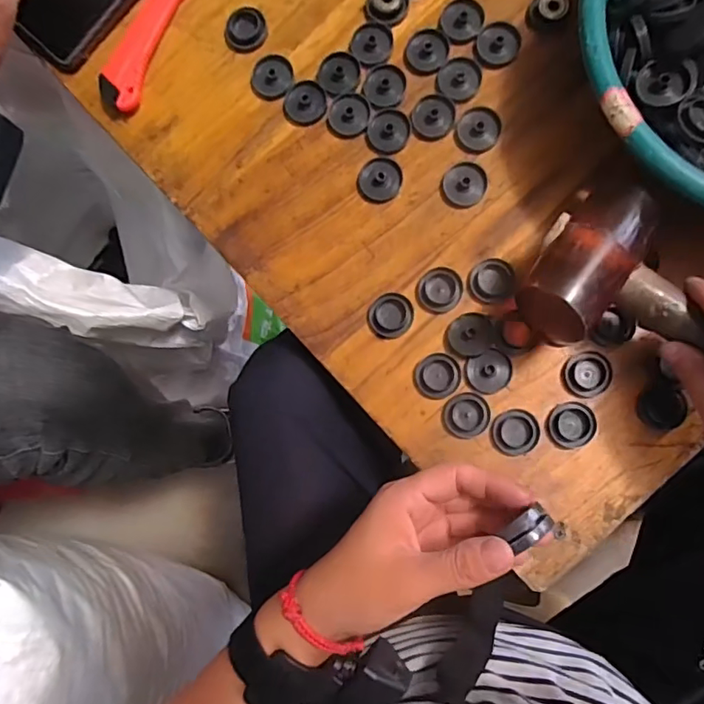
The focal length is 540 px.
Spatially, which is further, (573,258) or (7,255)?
(7,255)

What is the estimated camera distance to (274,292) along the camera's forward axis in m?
0.44

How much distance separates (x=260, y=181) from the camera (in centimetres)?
45.6

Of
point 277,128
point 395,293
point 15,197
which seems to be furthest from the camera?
point 15,197

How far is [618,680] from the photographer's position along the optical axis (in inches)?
15.35

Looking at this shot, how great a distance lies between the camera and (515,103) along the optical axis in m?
0.43

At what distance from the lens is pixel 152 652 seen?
64.2 cm

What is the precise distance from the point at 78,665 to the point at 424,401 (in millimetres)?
458

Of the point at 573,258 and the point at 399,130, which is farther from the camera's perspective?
the point at 399,130

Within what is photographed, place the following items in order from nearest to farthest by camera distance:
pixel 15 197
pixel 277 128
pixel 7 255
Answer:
pixel 277 128 → pixel 7 255 → pixel 15 197

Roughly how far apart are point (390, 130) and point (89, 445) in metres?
0.35

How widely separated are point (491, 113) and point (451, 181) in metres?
0.06

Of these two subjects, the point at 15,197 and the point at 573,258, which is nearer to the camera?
the point at 573,258

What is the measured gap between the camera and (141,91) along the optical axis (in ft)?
1.58

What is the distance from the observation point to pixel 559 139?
1.391 ft

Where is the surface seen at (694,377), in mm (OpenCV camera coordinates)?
(209, 16, 318)

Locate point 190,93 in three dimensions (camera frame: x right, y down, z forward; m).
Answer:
(-0.127, -0.203, 0.477)

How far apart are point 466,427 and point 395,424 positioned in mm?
53

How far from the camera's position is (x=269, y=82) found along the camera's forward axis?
469 millimetres

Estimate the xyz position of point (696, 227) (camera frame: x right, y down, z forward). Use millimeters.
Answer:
(257, -91, 400)

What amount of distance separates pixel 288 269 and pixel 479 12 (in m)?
0.25

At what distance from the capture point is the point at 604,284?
326 mm

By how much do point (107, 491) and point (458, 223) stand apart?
80.8 cm
